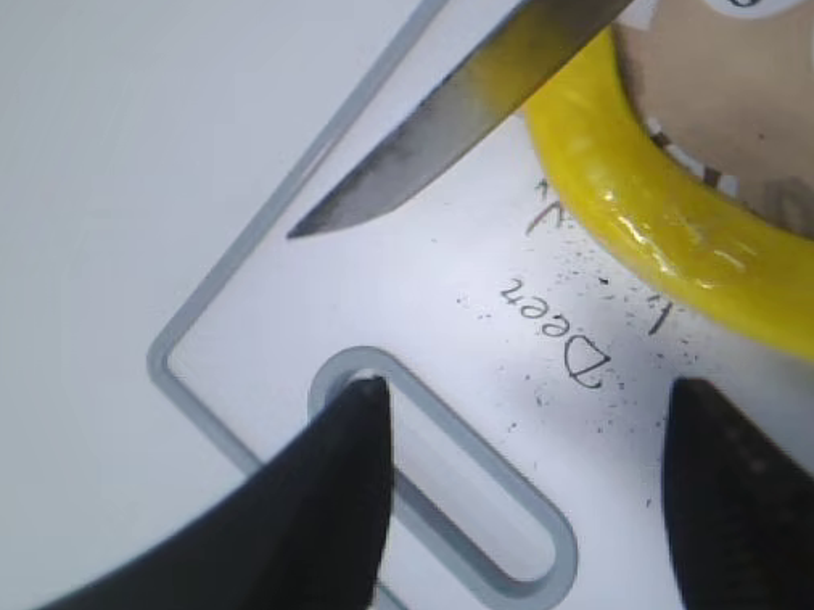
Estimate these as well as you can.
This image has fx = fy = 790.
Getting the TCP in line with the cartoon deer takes 7.0 centimetres right and 2.8 centimetres up.
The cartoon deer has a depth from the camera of 26.5 centimetres.
